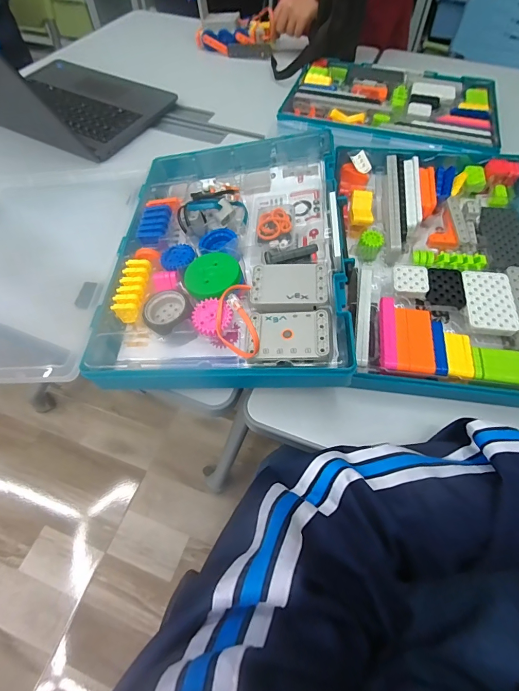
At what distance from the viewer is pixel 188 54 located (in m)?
0.809

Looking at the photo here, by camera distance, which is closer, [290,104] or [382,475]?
[382,475]

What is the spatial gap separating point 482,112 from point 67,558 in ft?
4.067

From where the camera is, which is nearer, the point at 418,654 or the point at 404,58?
the point at 418,654

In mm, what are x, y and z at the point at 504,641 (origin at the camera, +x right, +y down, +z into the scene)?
(254, 308, 376)

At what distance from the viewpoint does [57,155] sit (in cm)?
60.0

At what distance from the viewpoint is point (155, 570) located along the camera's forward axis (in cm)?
84.0

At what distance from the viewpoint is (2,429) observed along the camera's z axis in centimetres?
99.2

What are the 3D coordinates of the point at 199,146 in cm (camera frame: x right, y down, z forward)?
(-10.4, -34.3, 62.3)

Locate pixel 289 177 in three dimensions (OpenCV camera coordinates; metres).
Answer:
(0.042, -0.232, 0.501)

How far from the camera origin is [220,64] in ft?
2.564

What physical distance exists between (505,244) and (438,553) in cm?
37.1

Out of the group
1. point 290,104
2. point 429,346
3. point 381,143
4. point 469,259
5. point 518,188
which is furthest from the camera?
point 290,104

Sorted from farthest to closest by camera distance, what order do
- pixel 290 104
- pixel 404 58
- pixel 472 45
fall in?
pixel 472 45
pixel 404 58
pixel 290 104

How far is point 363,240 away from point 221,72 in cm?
59.4

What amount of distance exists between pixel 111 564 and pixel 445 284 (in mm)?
884

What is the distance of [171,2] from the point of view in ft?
3.534

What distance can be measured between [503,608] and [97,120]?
0.921 meters

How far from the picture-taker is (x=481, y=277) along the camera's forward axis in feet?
1.335

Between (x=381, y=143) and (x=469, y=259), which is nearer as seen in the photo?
(x=469, y=259)

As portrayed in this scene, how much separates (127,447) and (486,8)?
5.476 feet

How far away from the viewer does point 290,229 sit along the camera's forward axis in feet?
1.342

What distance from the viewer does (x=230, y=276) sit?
38.1 cm
